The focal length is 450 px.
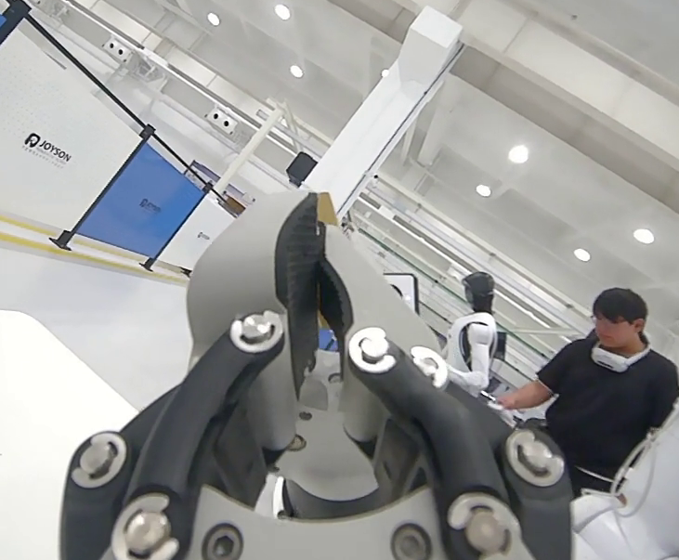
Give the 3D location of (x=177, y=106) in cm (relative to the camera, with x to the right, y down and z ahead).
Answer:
(-259.4, -277.2, 680.4)

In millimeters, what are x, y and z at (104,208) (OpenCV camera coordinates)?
(-1842, -555, 3383)

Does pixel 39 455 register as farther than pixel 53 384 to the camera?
No

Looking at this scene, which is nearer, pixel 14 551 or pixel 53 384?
pixel 14 551

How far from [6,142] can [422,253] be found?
5949 millimetres

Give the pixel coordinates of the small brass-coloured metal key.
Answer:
(324, 208)

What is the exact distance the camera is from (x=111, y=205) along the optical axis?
3439mm

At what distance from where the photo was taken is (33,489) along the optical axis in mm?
406

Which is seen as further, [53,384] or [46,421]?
[53,384]

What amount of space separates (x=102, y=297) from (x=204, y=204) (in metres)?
1.930

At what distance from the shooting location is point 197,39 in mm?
6840

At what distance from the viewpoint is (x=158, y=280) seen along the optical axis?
449.5cm

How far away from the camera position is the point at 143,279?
4.147 meters

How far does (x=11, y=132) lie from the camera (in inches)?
90.97

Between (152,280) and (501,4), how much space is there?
475.8 cm

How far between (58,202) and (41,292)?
911mm

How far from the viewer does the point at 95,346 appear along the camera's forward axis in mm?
2289

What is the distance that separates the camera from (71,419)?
53.3 cm
